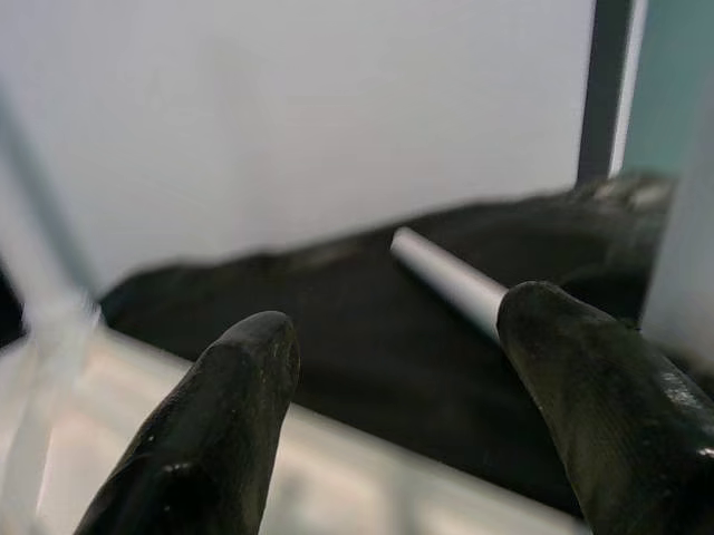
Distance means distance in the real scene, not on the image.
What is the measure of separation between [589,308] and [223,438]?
6.7 centimetres

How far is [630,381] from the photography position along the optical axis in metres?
0.07

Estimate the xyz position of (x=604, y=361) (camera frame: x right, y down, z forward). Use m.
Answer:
(0.038, 0.014, 0.070)

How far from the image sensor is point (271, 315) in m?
0.10

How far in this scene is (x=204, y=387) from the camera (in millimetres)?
67

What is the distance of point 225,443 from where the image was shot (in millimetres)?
61

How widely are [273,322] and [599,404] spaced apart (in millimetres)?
60

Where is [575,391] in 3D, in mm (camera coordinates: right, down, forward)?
(35, 20, 74)

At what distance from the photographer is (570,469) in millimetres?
76

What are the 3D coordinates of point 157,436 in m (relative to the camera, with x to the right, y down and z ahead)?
(-0.026, 0.022, 0.059)

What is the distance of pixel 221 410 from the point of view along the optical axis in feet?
0.21

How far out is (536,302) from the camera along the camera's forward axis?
0.09m

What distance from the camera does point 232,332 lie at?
0.09m

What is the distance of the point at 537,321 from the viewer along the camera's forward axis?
0.09m
